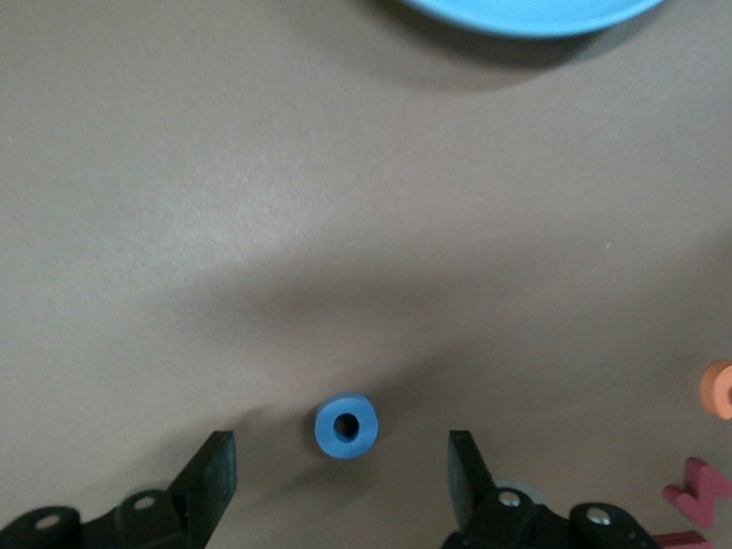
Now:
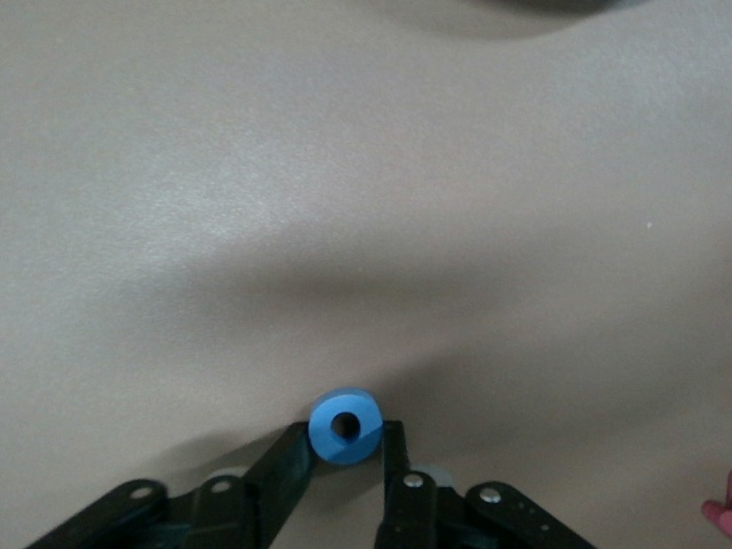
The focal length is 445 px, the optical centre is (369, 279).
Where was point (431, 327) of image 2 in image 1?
[421, 338]
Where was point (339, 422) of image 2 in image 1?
[340, 422]
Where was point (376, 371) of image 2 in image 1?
[374, 376]
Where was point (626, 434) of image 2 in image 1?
[594, 427]
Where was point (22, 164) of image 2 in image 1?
[73, 208]
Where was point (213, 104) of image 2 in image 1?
[231, 153]
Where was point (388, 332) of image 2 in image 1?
[383, 343]
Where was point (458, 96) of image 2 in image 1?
[439, 140]
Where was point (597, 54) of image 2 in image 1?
[558, 100]
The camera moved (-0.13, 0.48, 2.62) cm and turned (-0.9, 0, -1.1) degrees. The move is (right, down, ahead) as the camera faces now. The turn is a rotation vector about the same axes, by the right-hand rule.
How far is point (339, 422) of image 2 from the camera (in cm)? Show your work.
Match in image 1: (340, 422)
Lens distortion: small
Corrected for the turn = (340, 422) rotated by (0.9, 0, 1.1) degrees = (337, 414)
Disparity in y = 414 - 422 = -8 px, too small to triangulate
Depth by eye: about 15.5 cm
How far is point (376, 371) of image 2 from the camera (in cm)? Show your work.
Match in image 1: (374, 376)
Lens distortion: small
Corrected for the turn = (374, 376) rotated by (0.9, 0, 1.1) degrees = (372, 369)
Disparity in x = 372 - 376 = -4 px, too small to triangulate
Depth by eye: about 15.8 cm
